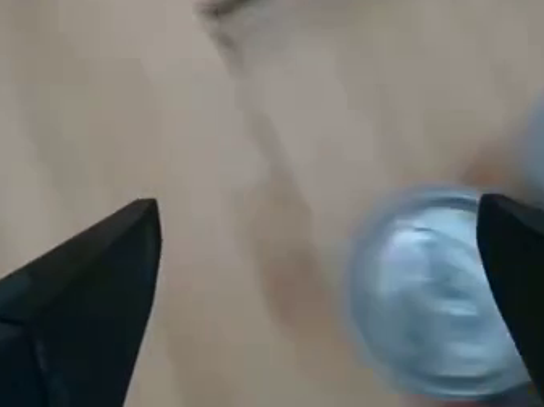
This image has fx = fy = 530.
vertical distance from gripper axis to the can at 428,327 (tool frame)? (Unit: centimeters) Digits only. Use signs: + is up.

-4.3

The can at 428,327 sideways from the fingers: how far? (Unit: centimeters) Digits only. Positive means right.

3.3

